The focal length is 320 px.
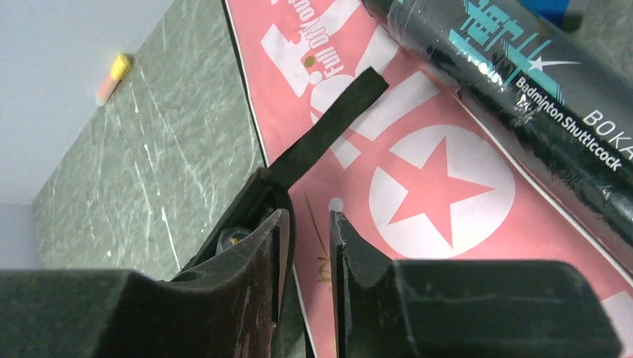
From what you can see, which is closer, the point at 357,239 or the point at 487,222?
the point at 357,239

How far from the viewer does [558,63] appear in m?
0.167

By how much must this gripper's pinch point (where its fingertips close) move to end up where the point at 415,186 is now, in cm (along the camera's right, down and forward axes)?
(7.4, -1.2, 9.0)

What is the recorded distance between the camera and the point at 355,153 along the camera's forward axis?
271mm

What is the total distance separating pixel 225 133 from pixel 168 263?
20.9 cm

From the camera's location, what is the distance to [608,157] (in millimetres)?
155

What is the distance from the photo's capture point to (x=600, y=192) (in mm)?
161

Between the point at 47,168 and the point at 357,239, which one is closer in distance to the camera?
the point at 357,239

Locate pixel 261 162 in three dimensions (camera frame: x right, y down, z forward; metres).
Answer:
(-0.069, -0.017, 0.369)

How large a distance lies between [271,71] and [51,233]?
27.61 inches

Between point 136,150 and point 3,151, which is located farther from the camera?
point 3,151

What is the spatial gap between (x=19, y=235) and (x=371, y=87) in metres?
0.927

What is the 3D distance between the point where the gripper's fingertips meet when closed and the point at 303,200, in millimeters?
158

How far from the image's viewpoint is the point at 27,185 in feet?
2.425

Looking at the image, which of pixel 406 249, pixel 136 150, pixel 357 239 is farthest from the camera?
pixel 136 150

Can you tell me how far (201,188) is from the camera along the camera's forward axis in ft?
1.392

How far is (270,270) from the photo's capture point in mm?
103

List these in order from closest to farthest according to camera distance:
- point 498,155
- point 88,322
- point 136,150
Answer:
point 88,322 → point 498,155 → point 136,150

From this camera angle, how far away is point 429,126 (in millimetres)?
240

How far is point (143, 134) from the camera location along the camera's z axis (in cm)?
51.3

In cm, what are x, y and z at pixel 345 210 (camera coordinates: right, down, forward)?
(2.0, 2.8, 27.5)

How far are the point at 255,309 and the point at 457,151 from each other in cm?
19.2

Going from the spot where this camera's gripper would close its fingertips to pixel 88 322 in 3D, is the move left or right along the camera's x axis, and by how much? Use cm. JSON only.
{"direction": "left", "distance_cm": 1.6}

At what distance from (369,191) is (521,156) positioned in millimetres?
110

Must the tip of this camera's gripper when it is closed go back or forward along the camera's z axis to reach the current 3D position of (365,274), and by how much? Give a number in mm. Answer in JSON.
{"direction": "back", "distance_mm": 76}

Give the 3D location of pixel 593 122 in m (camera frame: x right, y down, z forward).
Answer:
(0.134, -0.027, 0.159)

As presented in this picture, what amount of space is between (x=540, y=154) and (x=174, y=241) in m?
0.440
